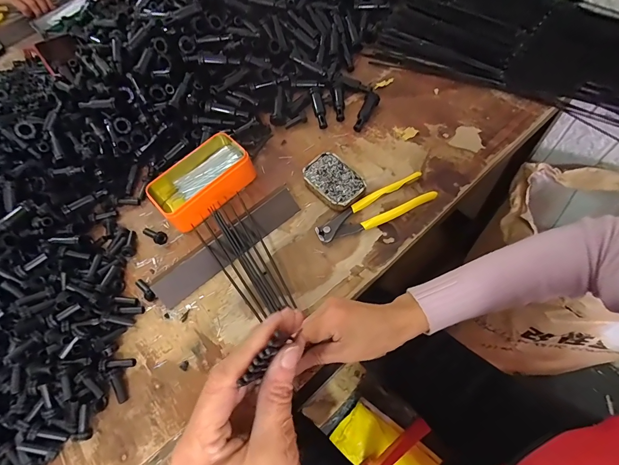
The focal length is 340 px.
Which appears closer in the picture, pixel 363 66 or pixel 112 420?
pixel 112 420

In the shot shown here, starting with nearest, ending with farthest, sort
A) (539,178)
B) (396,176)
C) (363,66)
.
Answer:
(396,176) → (363,66) → (539,178)

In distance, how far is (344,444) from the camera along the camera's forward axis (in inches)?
37.38

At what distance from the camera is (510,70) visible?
50.6 centimetres

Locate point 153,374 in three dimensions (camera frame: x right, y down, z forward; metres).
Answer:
(-0.187, 0.170, 0.404)

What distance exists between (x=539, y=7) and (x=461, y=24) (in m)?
0.106

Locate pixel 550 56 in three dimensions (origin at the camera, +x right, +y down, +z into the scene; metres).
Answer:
(0.349, -0.254, 0.488)

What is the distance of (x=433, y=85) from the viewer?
1.777 ft

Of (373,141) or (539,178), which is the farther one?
(539,178)

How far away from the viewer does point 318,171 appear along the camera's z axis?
0.481 metres

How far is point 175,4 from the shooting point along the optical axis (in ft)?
1.849

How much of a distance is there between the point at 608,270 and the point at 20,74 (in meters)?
0.909

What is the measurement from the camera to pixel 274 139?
0.544m

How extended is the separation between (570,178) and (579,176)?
0.58 inches

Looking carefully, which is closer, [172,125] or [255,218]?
[255,218]

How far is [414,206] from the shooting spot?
453mm

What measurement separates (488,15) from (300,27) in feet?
0.990

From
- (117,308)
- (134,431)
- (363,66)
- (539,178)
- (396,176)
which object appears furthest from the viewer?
(539,178)

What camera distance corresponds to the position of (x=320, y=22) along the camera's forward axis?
596 mm

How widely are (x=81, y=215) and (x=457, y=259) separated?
1.004m

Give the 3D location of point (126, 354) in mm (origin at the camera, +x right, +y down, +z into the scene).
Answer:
(-226, 151, 416)

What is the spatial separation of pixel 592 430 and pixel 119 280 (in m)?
0.514

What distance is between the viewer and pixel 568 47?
47.6 centimetres
